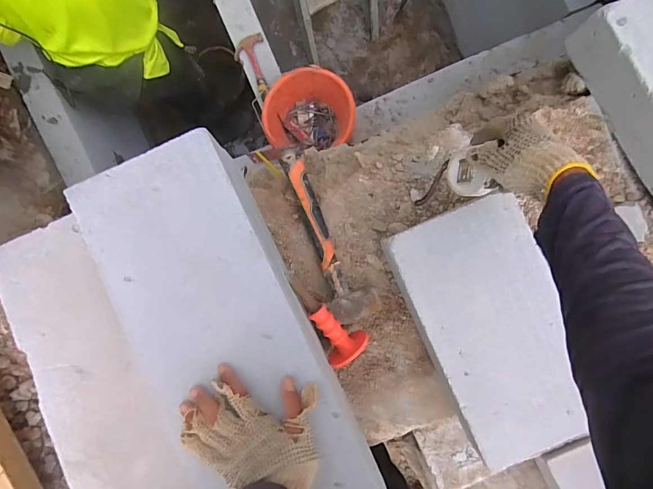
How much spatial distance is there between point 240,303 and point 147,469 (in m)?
0.319

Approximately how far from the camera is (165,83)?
56.33 inches

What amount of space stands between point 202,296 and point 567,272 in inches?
15.93

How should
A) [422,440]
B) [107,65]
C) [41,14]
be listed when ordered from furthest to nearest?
[107,65], [41,14], [422,440]

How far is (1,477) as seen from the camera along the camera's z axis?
0.625m

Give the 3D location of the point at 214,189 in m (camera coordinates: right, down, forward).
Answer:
(-0.142, -0.071, 0.503)

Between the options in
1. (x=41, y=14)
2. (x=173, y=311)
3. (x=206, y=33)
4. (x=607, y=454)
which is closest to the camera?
(x=607, y=454)

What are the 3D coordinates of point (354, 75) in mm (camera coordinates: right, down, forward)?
(159, -947, 2200)

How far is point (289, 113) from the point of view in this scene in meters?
1.231

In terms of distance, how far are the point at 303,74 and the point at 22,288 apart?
83.7 cm

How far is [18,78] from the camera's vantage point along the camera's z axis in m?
1.302

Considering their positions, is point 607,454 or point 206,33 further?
point 206,33

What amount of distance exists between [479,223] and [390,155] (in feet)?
0.689

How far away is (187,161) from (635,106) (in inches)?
26.74

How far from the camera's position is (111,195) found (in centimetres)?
50.5

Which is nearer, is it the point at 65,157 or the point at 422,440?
the point at 422,440

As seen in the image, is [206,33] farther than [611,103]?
Yes

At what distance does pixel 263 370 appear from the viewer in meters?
0.479

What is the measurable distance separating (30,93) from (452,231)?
56.62 inches

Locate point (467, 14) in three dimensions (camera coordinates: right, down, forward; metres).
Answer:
(0.610, -0.995, 1.707)

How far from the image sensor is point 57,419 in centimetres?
59.0

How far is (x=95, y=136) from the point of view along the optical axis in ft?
4.685

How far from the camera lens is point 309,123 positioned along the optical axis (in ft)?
4.023
